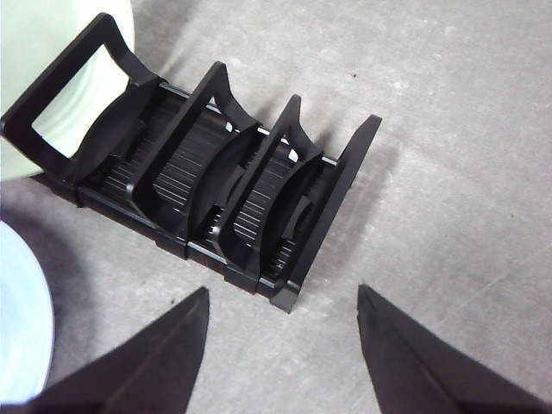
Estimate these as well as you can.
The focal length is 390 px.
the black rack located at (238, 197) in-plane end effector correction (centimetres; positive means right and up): [-2.5, +0.0]
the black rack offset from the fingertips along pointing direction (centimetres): 9.3
